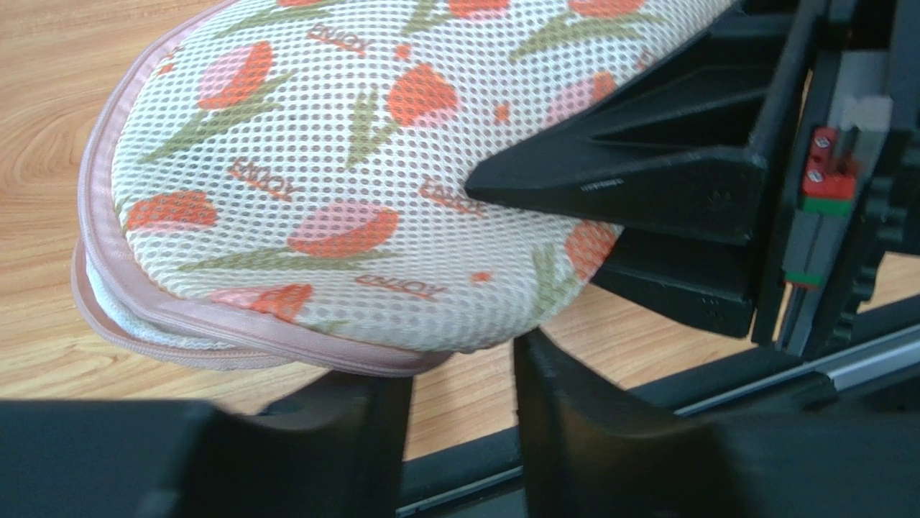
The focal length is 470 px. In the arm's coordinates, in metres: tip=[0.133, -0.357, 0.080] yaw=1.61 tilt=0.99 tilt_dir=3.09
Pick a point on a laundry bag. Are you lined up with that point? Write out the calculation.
Laundry bag: pixel (289, 243)
Where the gripper would land if lowered straight down: (464, 323)
Error right in the image ≈ -0.048 m
Error up in the image ≈ 0.021 m
Image right, in the arm's axes = (cos(yaw), sin(yaw)) = (cos(1.61), sin(1.61)) = (-0.039, 0.999)
Image up, in the arm's axes = (-sin(yaw), cos(yaw)) = (-0.999, -0.039)
Move = error right × image right + error up × image up = -0.048 × (-0.039, 0.999) + 0.021 × (-0.999, -0.039) = (-0.019, -0.049) m
Goal = tip + move = (0.133, -0.357) + (-0.019, -0.049) = (0.114, -0.406) m
Distance to move = √((-0.019)² + (-0.049)²) = 0.053 m
Lined up (within 0.02 m)? 0.053 ≥ 0.02, so no
